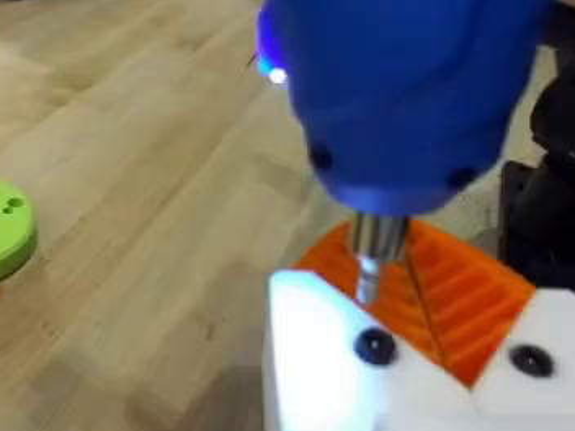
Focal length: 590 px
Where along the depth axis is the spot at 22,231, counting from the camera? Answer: Roughly 35.2 cm.
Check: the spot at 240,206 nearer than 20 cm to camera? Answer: Nope
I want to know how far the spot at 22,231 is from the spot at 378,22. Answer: That's roughly 32.0 cm.
